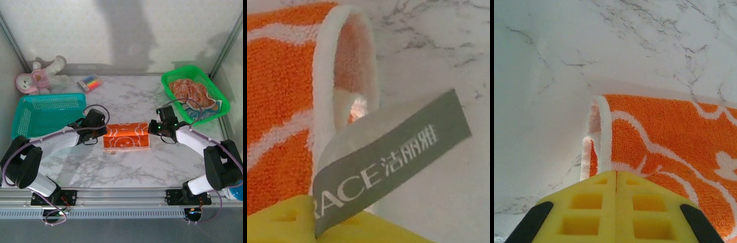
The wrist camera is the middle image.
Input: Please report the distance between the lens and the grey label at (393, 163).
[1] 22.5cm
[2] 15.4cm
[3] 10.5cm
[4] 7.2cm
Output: [4] 7.2cm
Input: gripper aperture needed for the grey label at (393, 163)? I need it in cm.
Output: 1.4cm
